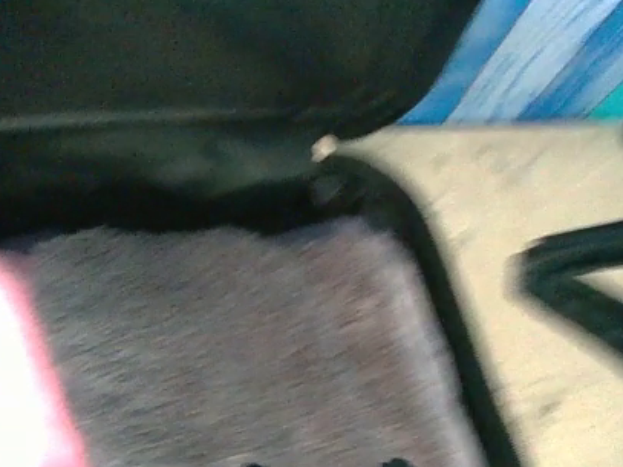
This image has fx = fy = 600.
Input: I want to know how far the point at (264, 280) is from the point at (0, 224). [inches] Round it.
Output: 7
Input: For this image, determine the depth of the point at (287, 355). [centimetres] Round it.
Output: 23
